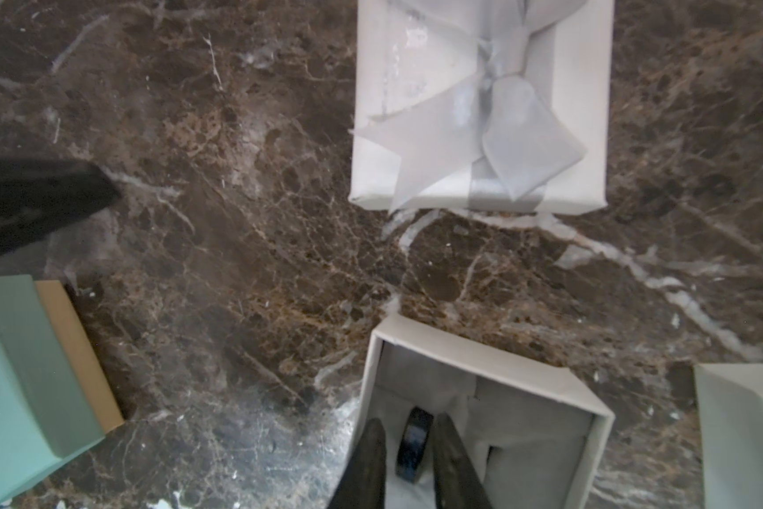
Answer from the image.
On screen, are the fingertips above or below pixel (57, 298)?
In the photo, the fingertips are below pixel (57, 298).
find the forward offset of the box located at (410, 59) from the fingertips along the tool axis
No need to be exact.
About 0.04 meters, forward only.
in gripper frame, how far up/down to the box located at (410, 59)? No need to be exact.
Move the gripper 0.10 meters up.
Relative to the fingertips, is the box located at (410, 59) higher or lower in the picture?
The box located at (410, 59) is higher in the picture.
